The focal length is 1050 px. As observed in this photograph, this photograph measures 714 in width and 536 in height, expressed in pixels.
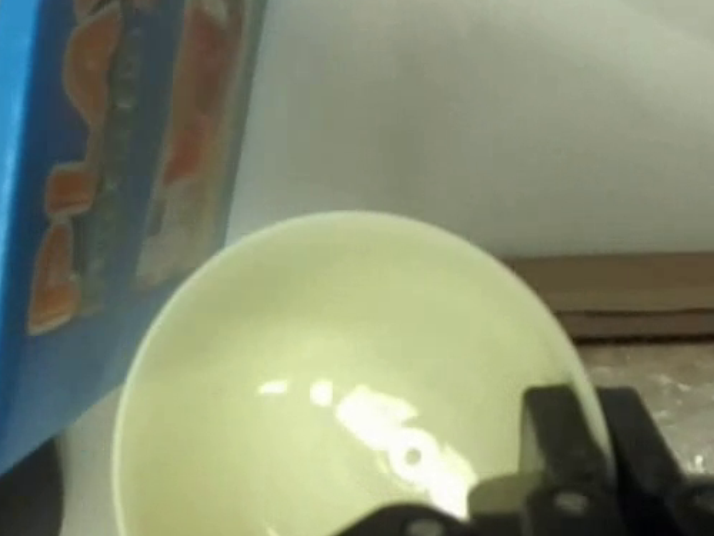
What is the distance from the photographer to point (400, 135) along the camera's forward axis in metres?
0.310

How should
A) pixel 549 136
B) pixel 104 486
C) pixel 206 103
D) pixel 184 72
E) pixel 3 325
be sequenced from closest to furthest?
1. pixel 3 325
2. pixel 184 72
3. pixel 206 103
4. pixel 549 136
5. pixel 104 486

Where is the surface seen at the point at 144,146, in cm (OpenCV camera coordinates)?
(-4.2, -2.4, 21.1)

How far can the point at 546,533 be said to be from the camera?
118 mm

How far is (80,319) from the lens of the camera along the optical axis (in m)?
0.193

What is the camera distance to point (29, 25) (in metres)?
0.153

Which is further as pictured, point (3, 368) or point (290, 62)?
point (290, 62)

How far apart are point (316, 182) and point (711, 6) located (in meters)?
0.122

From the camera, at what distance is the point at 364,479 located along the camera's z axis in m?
0.192

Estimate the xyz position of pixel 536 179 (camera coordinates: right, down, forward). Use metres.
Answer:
(0.052, -0.026, 0.305)

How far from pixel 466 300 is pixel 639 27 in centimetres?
15.1

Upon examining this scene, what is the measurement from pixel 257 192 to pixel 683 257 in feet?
0.414

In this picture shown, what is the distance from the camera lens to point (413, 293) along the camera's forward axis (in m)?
0.182

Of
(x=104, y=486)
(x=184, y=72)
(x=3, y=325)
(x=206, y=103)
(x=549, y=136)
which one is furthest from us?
(x=104, y=486)

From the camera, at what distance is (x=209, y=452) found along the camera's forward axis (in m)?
0.188

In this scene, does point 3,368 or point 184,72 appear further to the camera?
point 184,72

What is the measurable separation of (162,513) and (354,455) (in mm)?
36

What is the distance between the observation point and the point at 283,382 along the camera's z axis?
191 millimetres

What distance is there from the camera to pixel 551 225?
305 millimetres

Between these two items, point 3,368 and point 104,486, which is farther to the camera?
point 104,486

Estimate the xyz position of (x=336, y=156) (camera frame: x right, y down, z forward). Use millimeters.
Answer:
(-6, -33, 314)

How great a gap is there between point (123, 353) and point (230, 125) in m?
0.087

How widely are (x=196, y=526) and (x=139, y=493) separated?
12 mm
